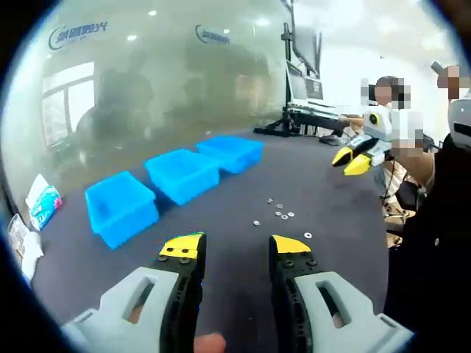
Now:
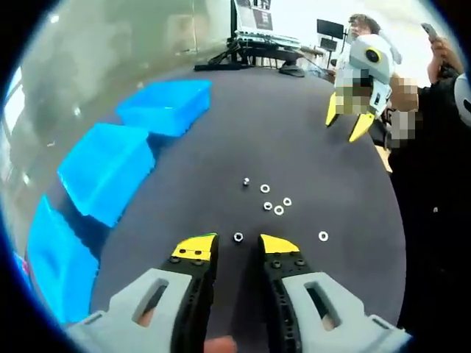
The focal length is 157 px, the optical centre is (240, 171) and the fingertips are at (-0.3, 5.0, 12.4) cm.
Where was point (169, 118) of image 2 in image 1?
[233, 160]
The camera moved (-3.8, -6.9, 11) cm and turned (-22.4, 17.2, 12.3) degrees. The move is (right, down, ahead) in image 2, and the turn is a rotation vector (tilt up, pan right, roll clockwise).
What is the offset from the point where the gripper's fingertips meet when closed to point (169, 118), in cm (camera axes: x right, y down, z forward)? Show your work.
In image 1: (233, 160)
Lens distortion: too large to triangulate
Estimated depth ≈ 19.3 cm
Right of the camera ≈ -9.8 cm
Down from the camera ≈ -7.3 cm
Offset = (right, down, depth) − fingertips = (-9.8, -7.3, 19.3) − (-0.3, 5.0, 12.4) = (-9.5, -12.3, 6.9) cm
Would closing now pinch that exact spot? no
